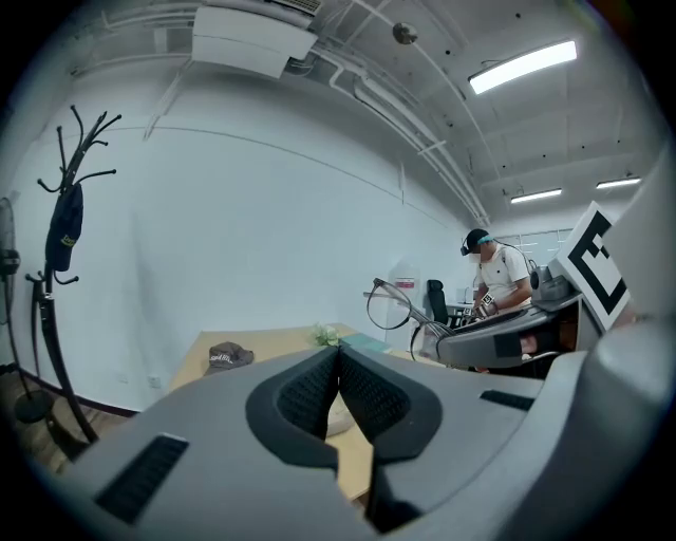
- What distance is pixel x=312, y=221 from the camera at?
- 1.38 m
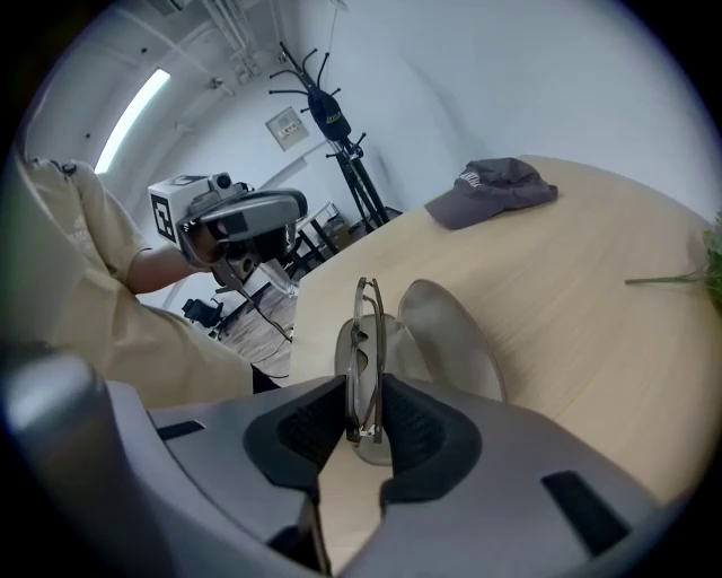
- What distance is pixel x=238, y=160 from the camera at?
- 2.23 m
